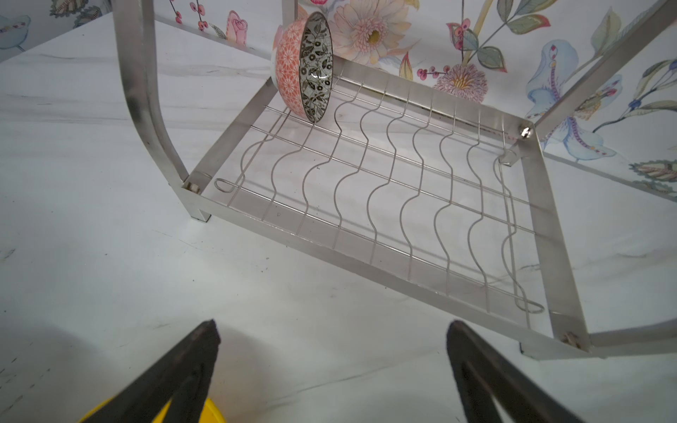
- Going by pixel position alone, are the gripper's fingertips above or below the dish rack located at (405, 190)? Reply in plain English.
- The gripper's fingertips appear below the dish rack located at (405, 190) in the frame.
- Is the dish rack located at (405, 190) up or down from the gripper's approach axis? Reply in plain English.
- In the gripper's own frame, the vertical direction toward the dish rack located at (405, 190) is down.
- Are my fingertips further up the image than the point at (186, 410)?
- Yes.
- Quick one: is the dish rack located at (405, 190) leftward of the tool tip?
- no
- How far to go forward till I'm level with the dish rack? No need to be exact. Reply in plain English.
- The fingertips would draw level with the dish rack after a forward move of 23 cm.
